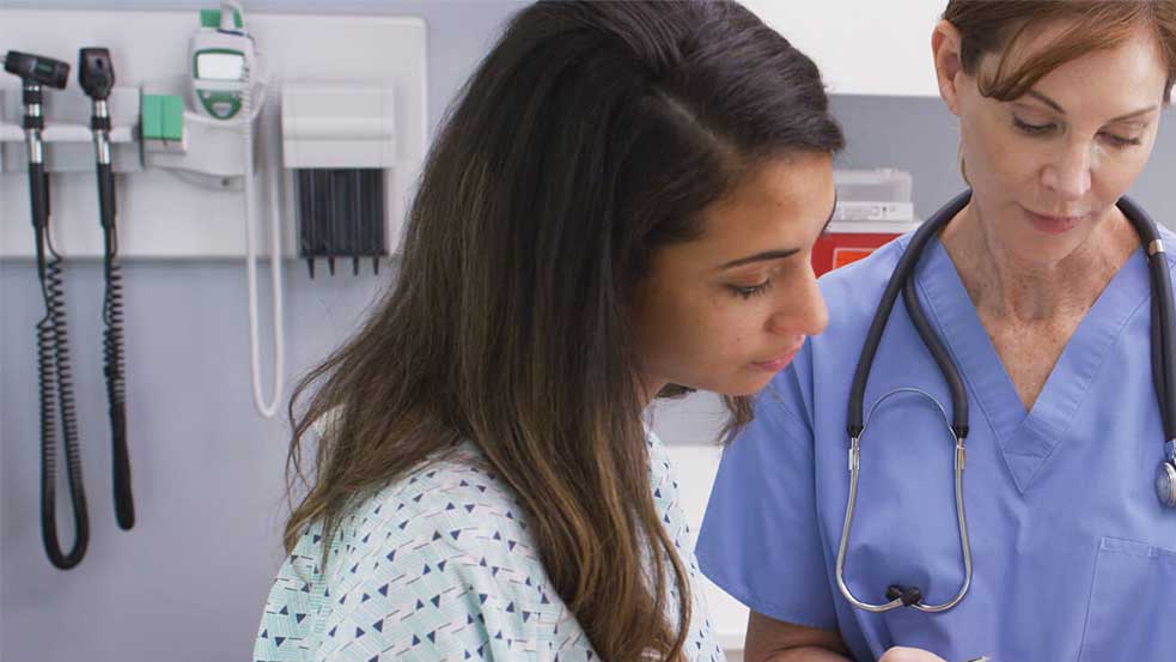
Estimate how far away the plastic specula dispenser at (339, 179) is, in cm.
185.2
